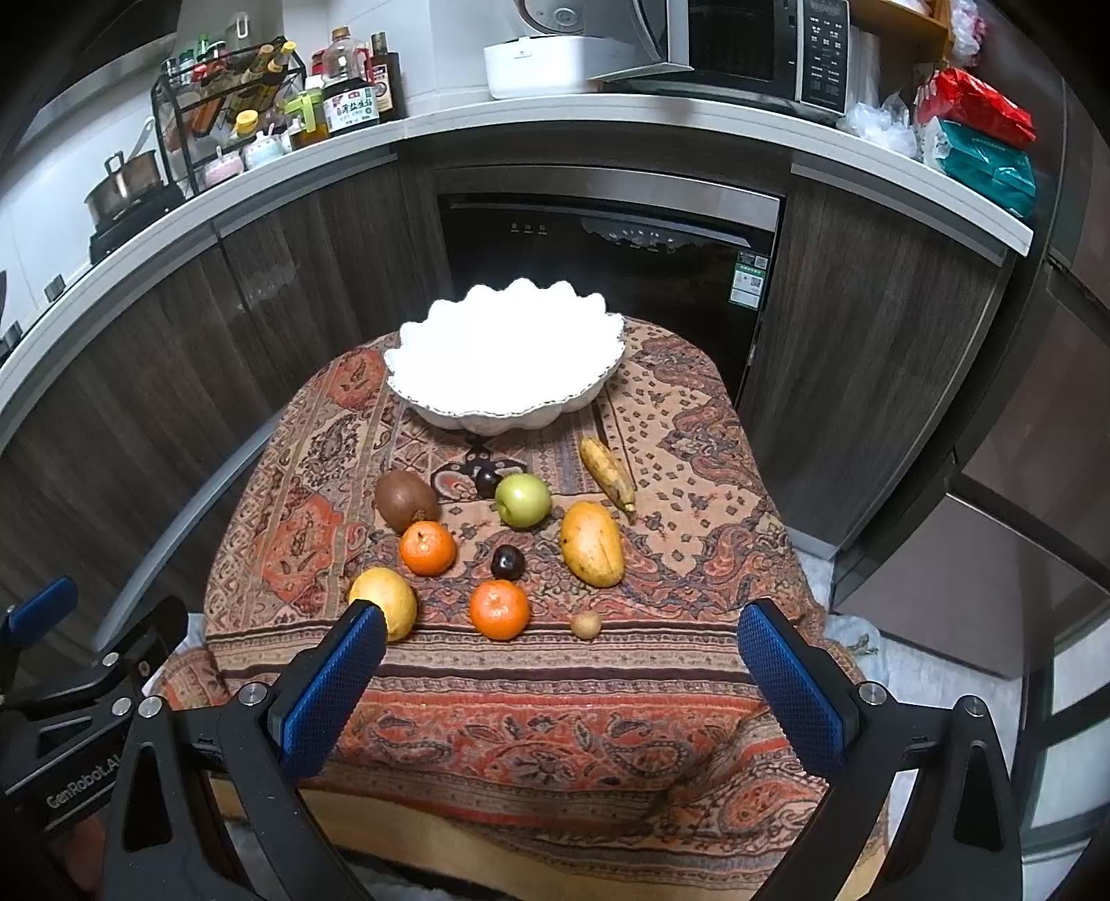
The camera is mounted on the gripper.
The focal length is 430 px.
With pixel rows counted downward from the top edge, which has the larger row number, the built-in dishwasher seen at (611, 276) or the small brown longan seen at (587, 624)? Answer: the small brown longan
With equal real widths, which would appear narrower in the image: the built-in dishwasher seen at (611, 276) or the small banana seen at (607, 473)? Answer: the built-in dishwasher
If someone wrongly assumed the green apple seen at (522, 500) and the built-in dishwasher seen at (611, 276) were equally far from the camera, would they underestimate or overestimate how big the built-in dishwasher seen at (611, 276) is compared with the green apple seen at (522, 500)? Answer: underestimate
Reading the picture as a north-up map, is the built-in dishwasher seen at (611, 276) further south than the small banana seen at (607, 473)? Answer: no
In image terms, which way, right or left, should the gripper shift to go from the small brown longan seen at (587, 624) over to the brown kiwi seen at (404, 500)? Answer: left
